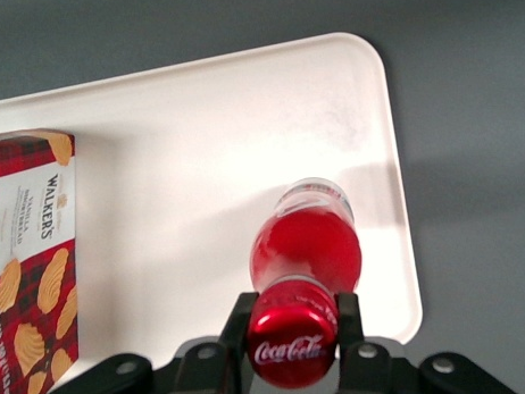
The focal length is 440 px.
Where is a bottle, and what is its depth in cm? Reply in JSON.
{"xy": [306, 249], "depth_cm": 17.0}
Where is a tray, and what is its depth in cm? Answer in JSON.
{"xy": [192, 149], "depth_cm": 35.7}
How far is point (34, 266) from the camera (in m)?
0.329
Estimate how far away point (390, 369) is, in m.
0.101
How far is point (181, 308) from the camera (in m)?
0.382
